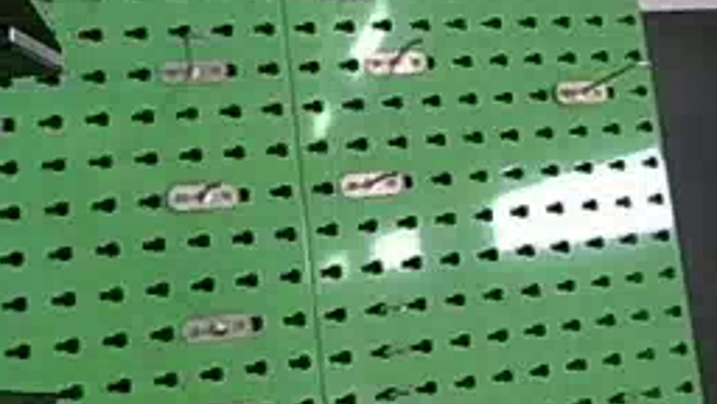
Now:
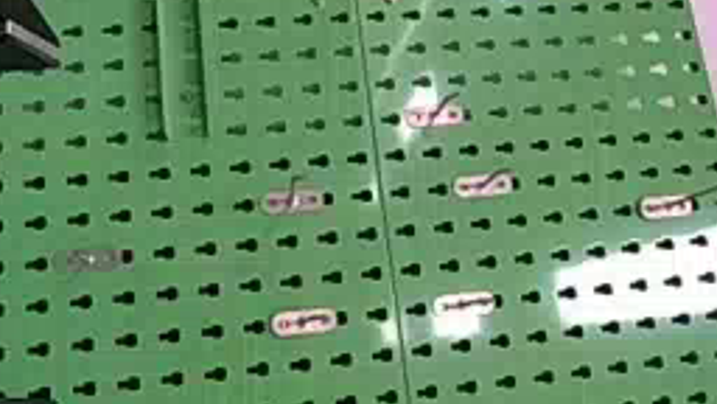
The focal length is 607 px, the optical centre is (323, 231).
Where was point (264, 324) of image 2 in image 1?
[161, 198]
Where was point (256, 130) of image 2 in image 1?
out of view
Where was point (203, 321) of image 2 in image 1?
[93, 194]
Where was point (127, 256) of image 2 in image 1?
[8, 125]
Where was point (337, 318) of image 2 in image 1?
[239, 194]
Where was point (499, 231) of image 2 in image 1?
[412, 111]
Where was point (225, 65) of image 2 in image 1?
out of view
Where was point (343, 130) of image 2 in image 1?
out of view
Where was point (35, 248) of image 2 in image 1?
out of view
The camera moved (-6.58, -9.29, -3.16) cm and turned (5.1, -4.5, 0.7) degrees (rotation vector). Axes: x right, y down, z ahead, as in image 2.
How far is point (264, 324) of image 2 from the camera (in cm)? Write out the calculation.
In image 1: (161, 198)
Lens distortion: small
Corrected for the turn = (161, 198) rotated by (-5.1, 4.5, -0.7) degrees = (211, 254)
Parallax in y = 254 - 324 = -70 px
Pixels from centre = 254 - 231 = 23 px
Depth = (focal length * move down - pixels from centre * move ahead) / parallax = (607 * (-9.29) - 23 * (-3.16)) / (-70) = (-5639.03 - (-72.68)) / (-70) = -5566.35 / (-70) = 79.5 cm
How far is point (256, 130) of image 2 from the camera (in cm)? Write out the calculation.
In image 1: out of view, so can't triangulate
Estimated depth: about 86.0 cm
